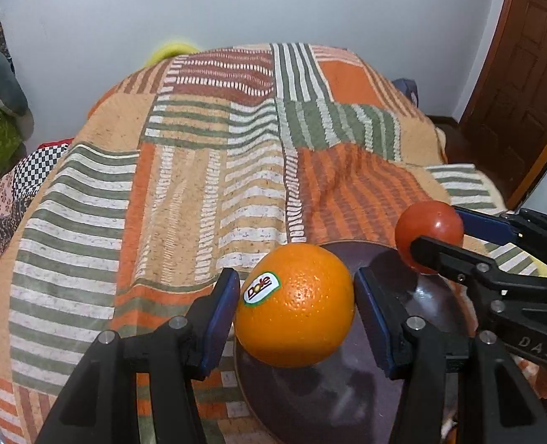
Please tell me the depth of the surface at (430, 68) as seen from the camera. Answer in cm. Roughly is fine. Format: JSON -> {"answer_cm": 126}
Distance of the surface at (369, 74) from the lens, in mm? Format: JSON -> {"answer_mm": 487}
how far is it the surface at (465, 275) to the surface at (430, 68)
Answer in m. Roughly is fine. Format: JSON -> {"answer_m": 1.84}
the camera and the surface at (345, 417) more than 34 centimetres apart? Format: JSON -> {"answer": false}
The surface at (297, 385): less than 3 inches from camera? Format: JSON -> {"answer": false}
